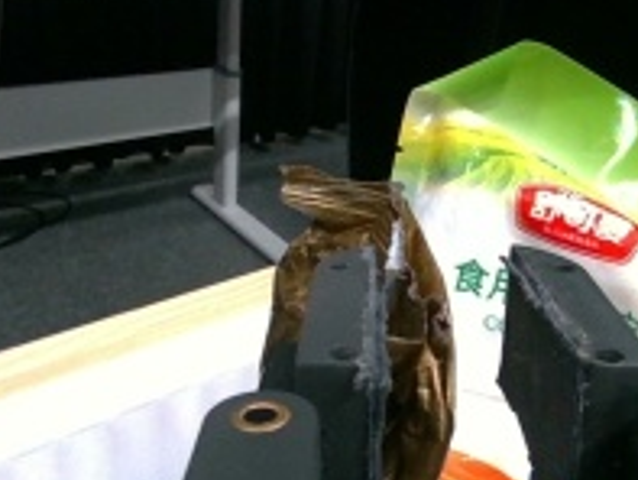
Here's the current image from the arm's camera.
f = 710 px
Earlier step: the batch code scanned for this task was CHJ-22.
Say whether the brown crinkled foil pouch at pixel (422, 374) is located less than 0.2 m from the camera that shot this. yes
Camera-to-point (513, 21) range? The camera is 1.400 m from point (513, 21).
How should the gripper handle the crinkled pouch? Grip it gently but securely, since its soft sides can crumple or tear.
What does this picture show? A gripper's dark jaws are close to a crumpled pouch and a printed bag on a light table, with dark curtains and a grey floor behind.
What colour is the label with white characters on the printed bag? Red
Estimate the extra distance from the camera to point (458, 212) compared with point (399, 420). 0.126 m, approximately.
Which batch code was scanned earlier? CHJ-22
